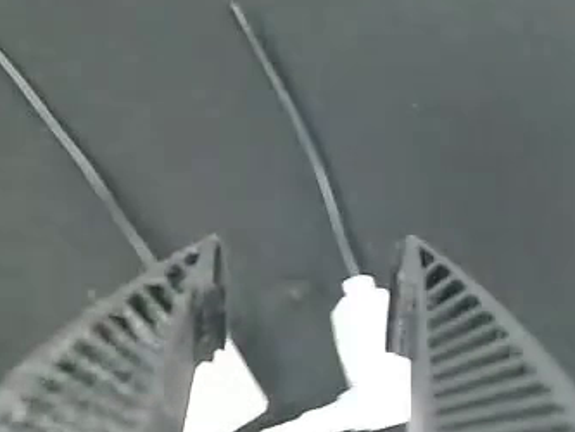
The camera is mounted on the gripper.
Input: distance camera the spot at pixel (28,106)
A rough figure will do. Write numbers in words.
Output: Thirty-one centimetres.
Input: Depth to the spot at pixel (25,0), please. A rough figure will do. Write numbers in words.
Output: Thirty-two centimetres.
Input: depth of the white two-prong plug near (354,379)
A rough figure will do. Write numbers in words.
Output: Thirty-one centimetres.
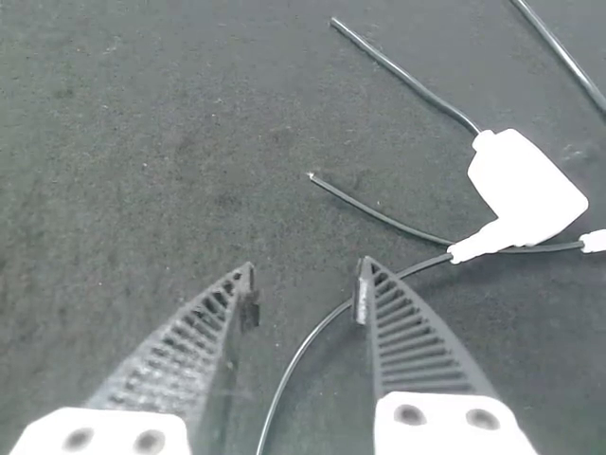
Input: distance camera the spot at pixel (542,189)
A rough figure will do. Write numbers in words.
Output: Eighteen centimetres.
Input: Depth to the spot at pixel (508,25), please. A rough figure will do. Write numbers in words.
Output: Twenty-seven centimetres.
Input: depth of the spot at pixel (100,434)
A rough figure will do. Write numbers in words.
Output: Seven centimetres.
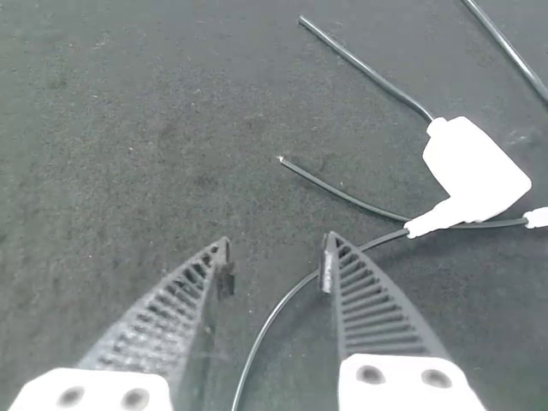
Input: distance camera the plug near (474,167)
A rough figure will do. Write numbers in words.
Output: Nineteen centimetres.
Input: Depth to the black cloth-covered bench near (129,102), please. A rough figure will do. Write numbers in words.
Output: Twenty-five centimetres.
Input: depth of the spot at pixel (271,204)
A rough figure will do. Write numbers in words.
Output: Twenty-one centimetres.
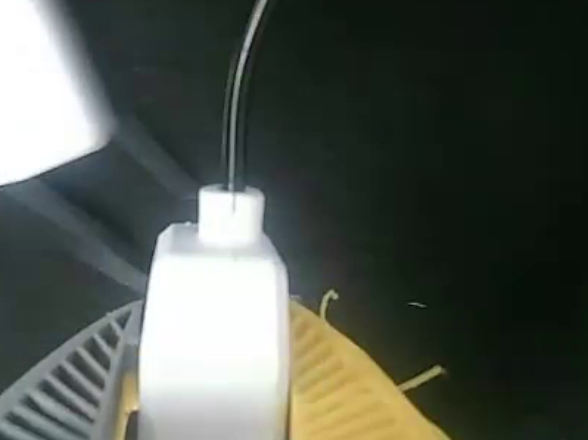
Input: distance camera the spot at pixel (342,377)
A rough figure will do. Write numbers in words.
Output: Eleven centimetres.
Input: Depth to the spot at pixel (378,396), please. A rough figure will do. Write numbers in words.
Output: Eleven centimetres.
Input: depth of the spot at pixel (221,377)
A rough figure will do. Write numbers in words.
Output: Eleven centimetres.
